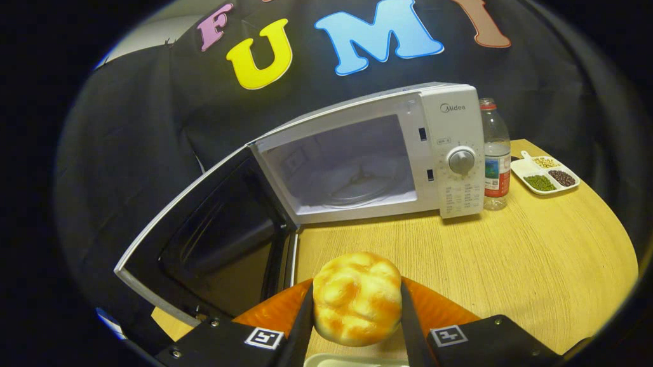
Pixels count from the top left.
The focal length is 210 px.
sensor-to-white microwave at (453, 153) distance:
240 mm
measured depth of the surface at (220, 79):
715 mm
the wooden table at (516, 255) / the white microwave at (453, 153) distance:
193 mm
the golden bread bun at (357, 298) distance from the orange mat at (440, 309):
49 mm
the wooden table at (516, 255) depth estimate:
178 mm
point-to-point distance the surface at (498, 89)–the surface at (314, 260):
713 mm
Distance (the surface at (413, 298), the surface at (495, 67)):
693 mm
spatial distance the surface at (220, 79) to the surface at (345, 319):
1002 mm
